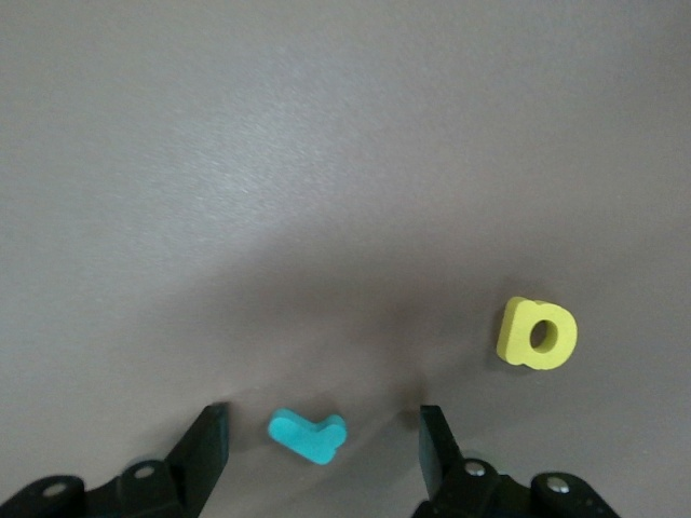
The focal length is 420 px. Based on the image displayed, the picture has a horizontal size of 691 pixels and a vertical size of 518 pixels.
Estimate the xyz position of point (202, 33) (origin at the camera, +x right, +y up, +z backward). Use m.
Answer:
(-0.050, 0.078, -0.140)

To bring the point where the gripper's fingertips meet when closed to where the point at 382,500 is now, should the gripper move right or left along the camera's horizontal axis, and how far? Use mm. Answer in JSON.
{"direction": "right", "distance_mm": 23}

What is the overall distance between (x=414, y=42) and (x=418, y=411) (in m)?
0.132

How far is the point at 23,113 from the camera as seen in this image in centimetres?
13.9

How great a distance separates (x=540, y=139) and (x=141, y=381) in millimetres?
166

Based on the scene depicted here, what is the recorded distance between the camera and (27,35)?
138 mm

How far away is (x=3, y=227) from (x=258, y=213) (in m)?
0.087

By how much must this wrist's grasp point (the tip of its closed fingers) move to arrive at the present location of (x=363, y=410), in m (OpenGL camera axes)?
(0.016, 0.008, 0.011)

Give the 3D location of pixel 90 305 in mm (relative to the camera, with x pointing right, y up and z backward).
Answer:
(-90, -15, -145)

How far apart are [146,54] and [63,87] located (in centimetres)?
3.0

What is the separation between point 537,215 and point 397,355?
7.2 centimetres

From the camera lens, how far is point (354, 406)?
6.02 inches

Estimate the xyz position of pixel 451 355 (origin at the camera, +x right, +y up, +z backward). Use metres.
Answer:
(0.038, -0.034, -0.153)

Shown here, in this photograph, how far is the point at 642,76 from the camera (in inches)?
5.87

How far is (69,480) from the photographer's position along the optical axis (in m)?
0.104

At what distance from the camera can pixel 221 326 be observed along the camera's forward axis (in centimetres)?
14.8

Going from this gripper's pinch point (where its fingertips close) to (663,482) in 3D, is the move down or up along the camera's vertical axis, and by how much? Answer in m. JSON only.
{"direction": "down", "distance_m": 0.023}

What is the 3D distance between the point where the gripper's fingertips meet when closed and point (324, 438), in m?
0.018

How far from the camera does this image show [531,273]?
153 millimetres

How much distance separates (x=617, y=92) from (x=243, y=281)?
150 millimetres

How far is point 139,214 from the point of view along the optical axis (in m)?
0.144

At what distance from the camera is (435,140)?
14.7 centimetres
